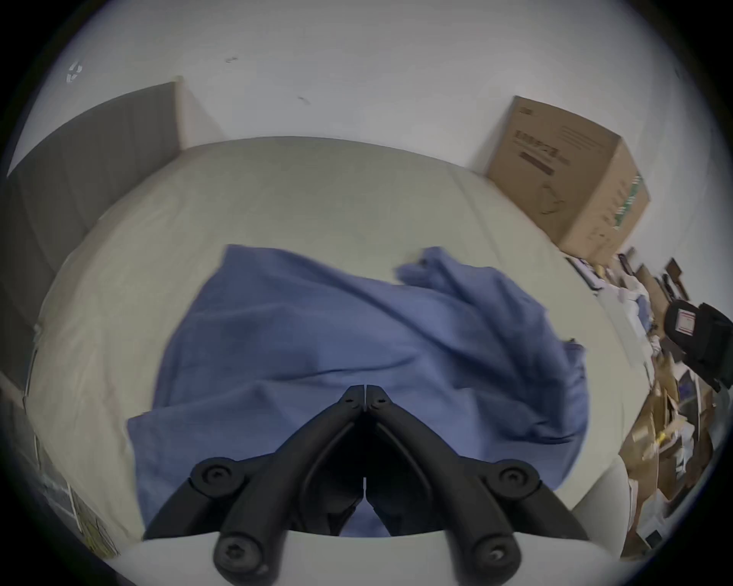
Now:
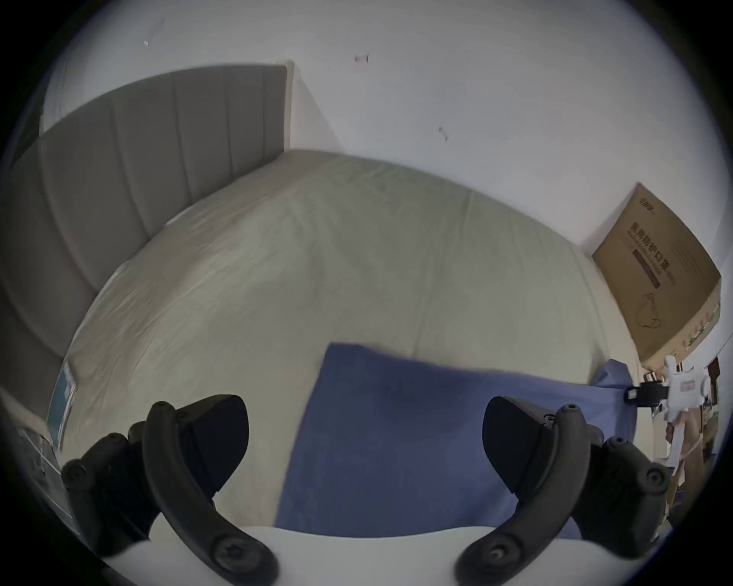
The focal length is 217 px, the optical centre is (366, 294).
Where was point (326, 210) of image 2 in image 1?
[198, 175]
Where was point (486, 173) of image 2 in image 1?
[348, 121]
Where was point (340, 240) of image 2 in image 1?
[200, 186]
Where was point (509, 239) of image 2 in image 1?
[356, 159]
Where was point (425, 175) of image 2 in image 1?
[293, 137]
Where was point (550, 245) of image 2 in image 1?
[415, 161]
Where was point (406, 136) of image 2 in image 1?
[274, 112]
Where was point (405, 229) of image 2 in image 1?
[250, 170]
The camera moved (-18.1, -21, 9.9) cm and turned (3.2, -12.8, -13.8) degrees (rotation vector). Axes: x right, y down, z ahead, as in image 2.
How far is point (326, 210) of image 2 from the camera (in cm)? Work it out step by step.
Same point in image 1: (198, 175)
Lens distortion: too large to triangulate
Depth ≈ 40.6 cm
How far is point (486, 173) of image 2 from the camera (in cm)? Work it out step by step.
Same point in image 1: (348, 121)
Lens distortion: too large to triangulate
Depth ≈ 63.4 cm
